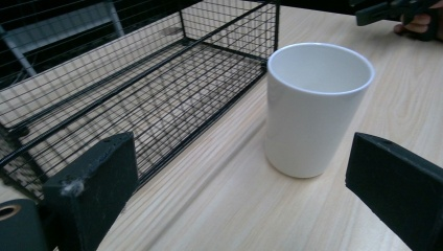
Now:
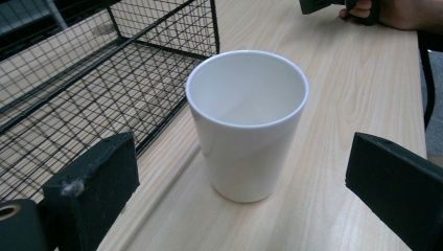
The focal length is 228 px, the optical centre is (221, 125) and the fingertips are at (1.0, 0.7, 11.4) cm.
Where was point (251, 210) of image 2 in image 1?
[303, 185]
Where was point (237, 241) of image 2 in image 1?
[290, 207]
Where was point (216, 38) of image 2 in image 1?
[276, 41]
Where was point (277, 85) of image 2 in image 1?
[340, 74]
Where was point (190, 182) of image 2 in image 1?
[248, 157]
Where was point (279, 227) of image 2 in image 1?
[329, 202]
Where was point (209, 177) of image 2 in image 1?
[266, 154]
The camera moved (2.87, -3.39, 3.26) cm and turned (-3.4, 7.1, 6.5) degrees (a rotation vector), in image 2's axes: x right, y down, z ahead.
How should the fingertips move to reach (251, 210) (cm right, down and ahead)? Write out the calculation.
Match in image 1: (303, 185)
Lens distortion: small
Corrected for the turn = (303, 185) rotated by (3.4, -7.1, -6.5) degrees = (277, 161)
Disparity in y = 161 − 210 = -49 px
Pixels from centre = 161 − 125 = 36 px
Depth = (focal length × move down − pixels from centre × move ahead) ÷ disparity = (228 × (-3.39) − 36 × 3.26) ÷ (-49) = (-772.92 − 117.36) ÷ (-49) = -890.28 ÷ (-49) = 18.2 cm
Right of the camera = (x − centre x) × depth ÷ focal length = (251 − 221) × 18.2 ÷ 228 = 2.4 cm
Down from the camera = (y − centre y) × depth ÷ focal length = (210 − 125) × 18.2 ÷ 228 = 6.8 cm
Offset = (right, down, depth) − fingertips = (2.4, 6.8, 18.2) − (1.0, 0.7, 11.4) = (1.4, 6.1, 6.8) cm
Would closing now pinch that exact spot? no
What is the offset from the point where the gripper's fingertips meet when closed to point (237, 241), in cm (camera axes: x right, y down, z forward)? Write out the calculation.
Match in image 1: (290, 207)
Lens distortion: small
Corrected for the turn = (290, 207) rotated by (3.4, -7.1, -6.5) degrees = (267, 183)
Disparity in y = 183 − 241 = -58 px
Pixels from centre = 183 − 125 = 58 px
Depth = (focal length × move down − pixels from centre × move ahead) ÷ disparity = (228 × (-3.39) − 58 × 3.26) ÷ (-58) = (-772.92 − 189.08) ÷ (-58) = -962 ÷ (-58) = 16.6 cm
Right of the camera = (x − centre x) × depth ÷ focal length = (237 − 221) × 16.6 ÷ 228 = 1.2 cm
Down from the camera = (y − centre y) × depth ÷ focal length = (241 − 125) × 16.6 ÷ 228 = 8.4 cm
Offset = (right, down, depth) − fingertips = (1.2, 8.4, 16.6) − (1.0, 0.7, 11.4) = (0.2, 7.7, 5.2) cm
Would closing now pinch that exact spot? no
